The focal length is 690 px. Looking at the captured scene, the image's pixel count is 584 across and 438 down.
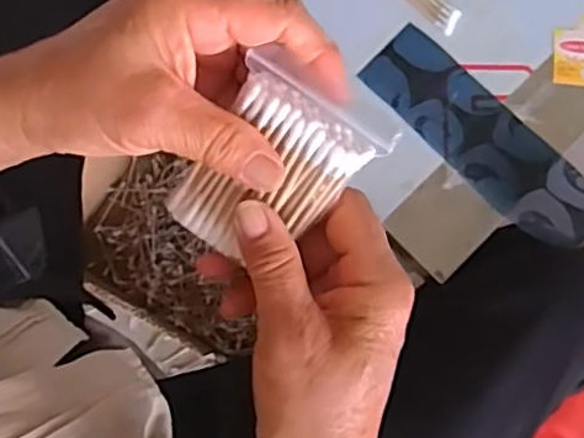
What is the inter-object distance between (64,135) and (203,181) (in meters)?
0.059

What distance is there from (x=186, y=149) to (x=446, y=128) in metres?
0.270

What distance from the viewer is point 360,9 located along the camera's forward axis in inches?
19.59

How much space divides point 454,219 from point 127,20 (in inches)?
11.45

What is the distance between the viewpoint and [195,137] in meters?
0.256

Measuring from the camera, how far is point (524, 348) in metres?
0.417

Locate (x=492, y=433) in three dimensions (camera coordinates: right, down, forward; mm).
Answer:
(115, 120, 405)

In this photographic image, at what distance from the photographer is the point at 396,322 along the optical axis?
0.275m

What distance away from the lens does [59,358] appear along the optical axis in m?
0.363

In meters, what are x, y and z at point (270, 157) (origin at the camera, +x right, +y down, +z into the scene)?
(-0.008, -0.024, 0.264)

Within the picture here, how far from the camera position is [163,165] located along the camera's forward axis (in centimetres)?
91.8

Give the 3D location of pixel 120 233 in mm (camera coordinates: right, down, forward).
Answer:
(-214, 15, 903)

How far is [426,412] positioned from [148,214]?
56.6 cm

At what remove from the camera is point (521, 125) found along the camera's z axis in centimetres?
47.9

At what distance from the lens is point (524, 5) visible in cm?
49.1

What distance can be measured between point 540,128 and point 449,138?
66 mm

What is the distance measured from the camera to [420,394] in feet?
1.387
